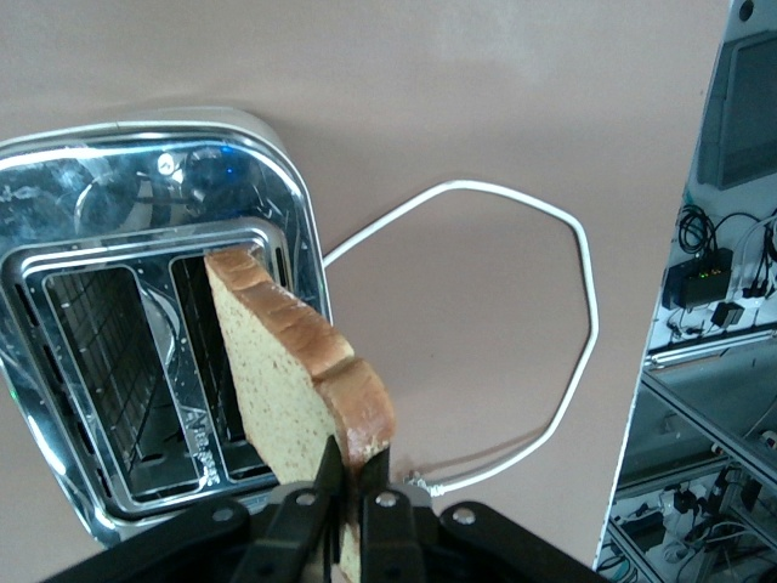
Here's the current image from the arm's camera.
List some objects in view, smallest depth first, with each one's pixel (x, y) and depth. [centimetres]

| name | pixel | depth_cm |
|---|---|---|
| silver toaster | [113, 358] | 25.1 |
| black power adapter | [691, 283] | 145.0 |
| black power adapter | [726, 315] | 158.4 |

